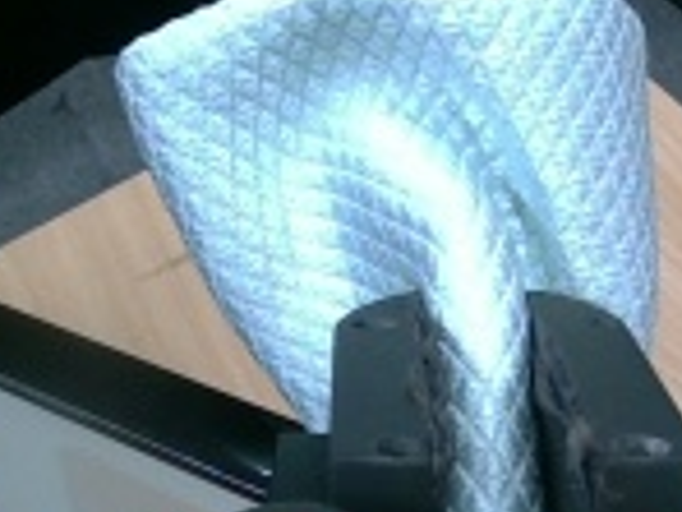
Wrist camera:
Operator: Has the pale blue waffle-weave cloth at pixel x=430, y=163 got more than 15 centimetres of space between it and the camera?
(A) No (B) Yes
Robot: A
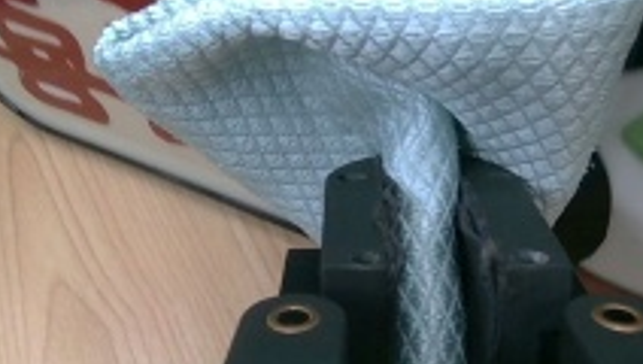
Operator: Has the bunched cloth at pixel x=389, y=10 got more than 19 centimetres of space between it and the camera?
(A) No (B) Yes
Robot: A
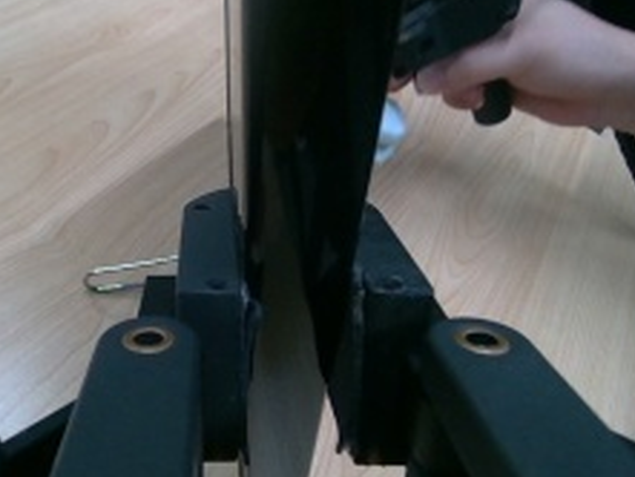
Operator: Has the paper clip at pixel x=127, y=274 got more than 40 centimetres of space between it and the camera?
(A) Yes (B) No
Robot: B
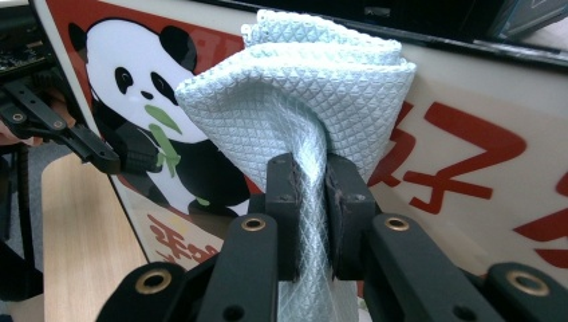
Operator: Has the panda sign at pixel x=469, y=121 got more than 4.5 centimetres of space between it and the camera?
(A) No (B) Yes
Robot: B
